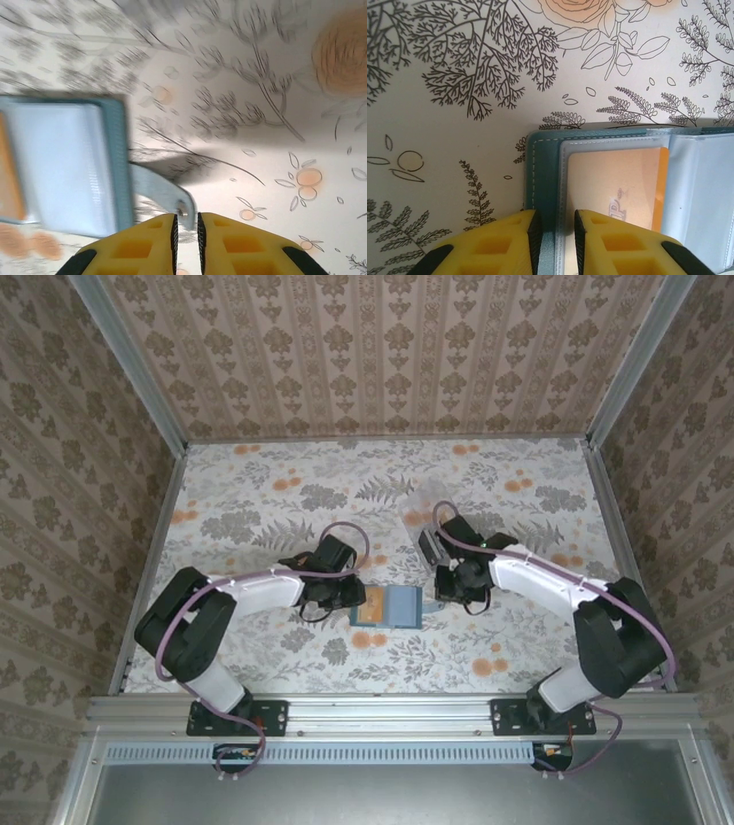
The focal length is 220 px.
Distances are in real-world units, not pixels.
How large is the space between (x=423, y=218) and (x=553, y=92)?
6.6 centimetres

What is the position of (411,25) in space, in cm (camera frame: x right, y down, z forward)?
(-4.2, -3.4, 6.7)

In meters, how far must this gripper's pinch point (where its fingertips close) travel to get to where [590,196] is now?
0.02

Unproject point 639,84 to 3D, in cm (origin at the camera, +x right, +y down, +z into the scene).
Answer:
(4.1, -2.5, 10.5)

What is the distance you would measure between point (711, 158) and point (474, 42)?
13.6cm

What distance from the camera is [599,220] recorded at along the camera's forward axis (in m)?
0.08

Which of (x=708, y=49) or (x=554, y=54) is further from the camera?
(x=708, y=49)

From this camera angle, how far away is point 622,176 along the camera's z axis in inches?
4.15

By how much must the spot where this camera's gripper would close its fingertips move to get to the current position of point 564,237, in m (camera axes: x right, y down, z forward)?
(0.003, 0.011, 0.007)

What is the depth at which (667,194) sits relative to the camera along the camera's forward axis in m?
0.12

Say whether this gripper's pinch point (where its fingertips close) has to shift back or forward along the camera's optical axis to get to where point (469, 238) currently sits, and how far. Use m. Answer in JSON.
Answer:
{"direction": "back", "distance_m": 0.026}

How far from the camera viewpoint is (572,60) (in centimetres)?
8.9

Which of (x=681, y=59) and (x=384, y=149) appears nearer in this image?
(x=384, y=149)

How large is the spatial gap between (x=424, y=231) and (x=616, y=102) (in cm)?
9.2

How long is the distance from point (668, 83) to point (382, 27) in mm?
118

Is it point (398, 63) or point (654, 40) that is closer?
point (398, 63)

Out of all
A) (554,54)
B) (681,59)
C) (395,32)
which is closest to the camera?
(395,32)

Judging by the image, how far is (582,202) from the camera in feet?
0.33

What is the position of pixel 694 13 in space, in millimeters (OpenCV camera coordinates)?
(71, -62, 110)

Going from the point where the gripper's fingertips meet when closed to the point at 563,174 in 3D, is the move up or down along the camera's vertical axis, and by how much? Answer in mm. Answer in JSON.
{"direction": "up", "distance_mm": 19}

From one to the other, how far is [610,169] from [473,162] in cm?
5.9

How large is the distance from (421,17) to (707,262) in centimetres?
20.1

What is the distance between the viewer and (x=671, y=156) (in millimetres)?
117

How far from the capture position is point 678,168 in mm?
119

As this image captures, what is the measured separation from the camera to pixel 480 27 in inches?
2.91

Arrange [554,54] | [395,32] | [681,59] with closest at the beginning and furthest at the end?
1. [395,32]
2. [554,54]
3. [681,59]

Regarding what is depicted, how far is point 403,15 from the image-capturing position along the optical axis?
65 millimetres
